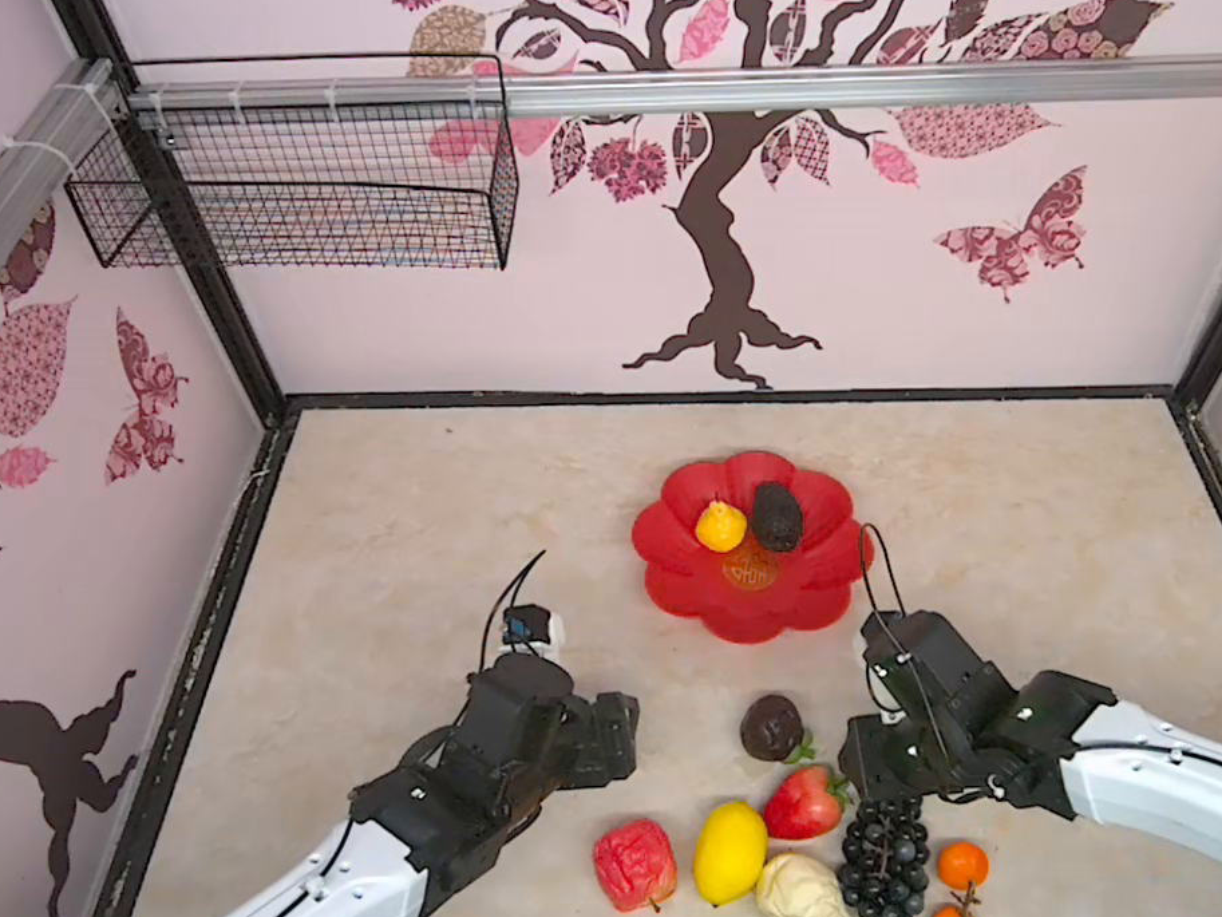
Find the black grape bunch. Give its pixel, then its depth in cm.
(886, 849), 84.3 cm
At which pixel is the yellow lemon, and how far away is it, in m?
(732, 842), 0.832 m
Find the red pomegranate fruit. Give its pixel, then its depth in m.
(637, 864), 0.808 m
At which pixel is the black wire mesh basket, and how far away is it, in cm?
(158, 190), 98.3 cm
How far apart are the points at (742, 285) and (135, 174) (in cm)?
65.3
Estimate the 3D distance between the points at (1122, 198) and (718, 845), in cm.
82.6
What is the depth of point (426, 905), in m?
0.587
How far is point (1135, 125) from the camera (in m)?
1.027
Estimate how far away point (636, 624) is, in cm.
102.2
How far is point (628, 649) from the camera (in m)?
1.008
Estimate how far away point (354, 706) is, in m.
0.970
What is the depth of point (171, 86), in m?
0.927
